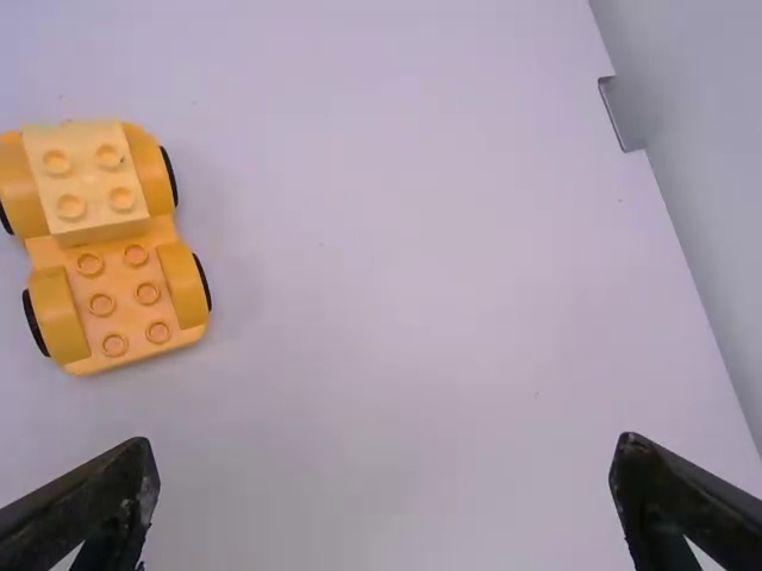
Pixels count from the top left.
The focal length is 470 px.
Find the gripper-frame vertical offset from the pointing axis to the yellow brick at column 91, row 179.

Up by 3.7 centimetres.

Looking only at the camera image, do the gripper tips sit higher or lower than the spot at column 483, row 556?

Higher.

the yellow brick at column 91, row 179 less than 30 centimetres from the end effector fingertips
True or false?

True.

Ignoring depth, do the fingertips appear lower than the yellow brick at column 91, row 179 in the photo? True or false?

True.

